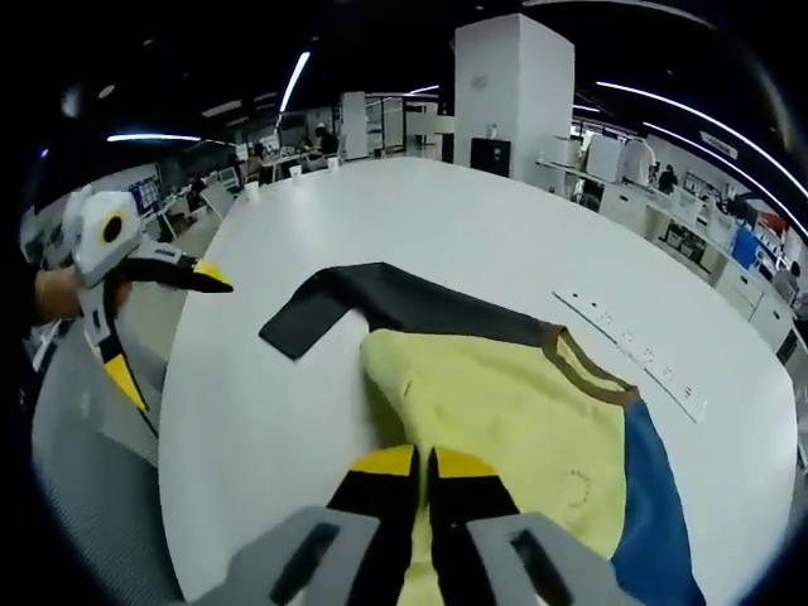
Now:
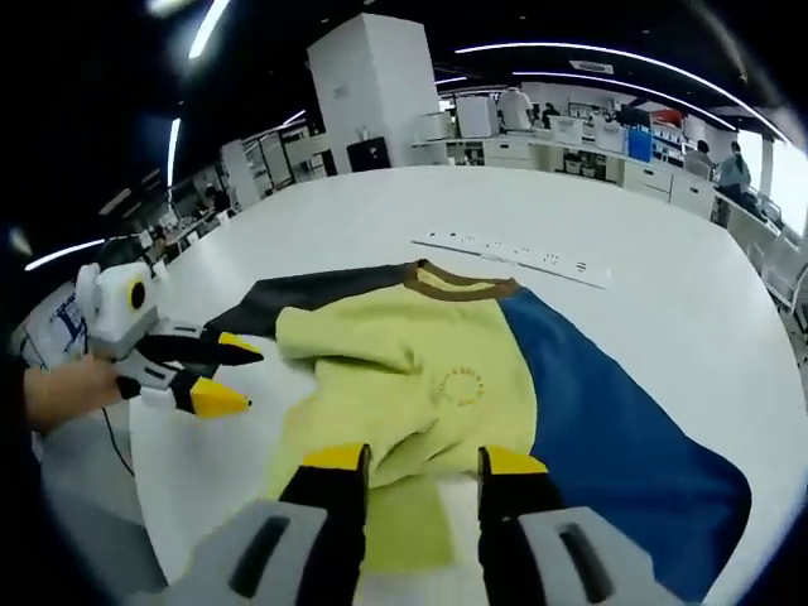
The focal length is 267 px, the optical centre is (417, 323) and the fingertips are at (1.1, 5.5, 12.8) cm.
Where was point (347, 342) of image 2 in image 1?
[471, 392]
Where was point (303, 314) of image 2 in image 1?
[428, 337]
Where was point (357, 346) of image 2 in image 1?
[481, 402]
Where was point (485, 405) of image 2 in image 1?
[586, 513]
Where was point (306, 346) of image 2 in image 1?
[418, 374]
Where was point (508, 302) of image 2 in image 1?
[629, 414]
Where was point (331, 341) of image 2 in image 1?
[454, 383]
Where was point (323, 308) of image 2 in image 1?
[453, 338]
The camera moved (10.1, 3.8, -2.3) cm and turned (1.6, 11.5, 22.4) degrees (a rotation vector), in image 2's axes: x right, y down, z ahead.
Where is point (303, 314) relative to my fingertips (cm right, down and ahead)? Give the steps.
In image 1: (428, 337)
Lens distortion: too large to triangulate
Estimated depth ≈ 27.8 cm
Right of the camera ≈ -12.7 cm
Down from the camera ≈ -0.9 cm
Offset = (right, down, depth) - fingertips = (-12.7, -0.9, 27.8) - (1.1, 5.5, 12.8) = (-13.8, -6.4, 15.0) cm
If I closed now, would that point be between the fingertips? no
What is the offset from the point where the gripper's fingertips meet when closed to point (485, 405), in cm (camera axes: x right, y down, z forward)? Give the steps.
In image 1: (586, 513)
Lens distortion: too large to triangulate
Estimated depth ≈ 18.2 cm
Right of the camera ≈ 4.9 cm
Down from the camera ≈ 6.0 cm
Offset = (right, down, depth) - fingertips = (4.9, 6.0, 18.2) - (1.1, 5.5, 12.8) = (3.8, 0.5, 5.4) cm
If I closed now, would that point be between the fingertips? no
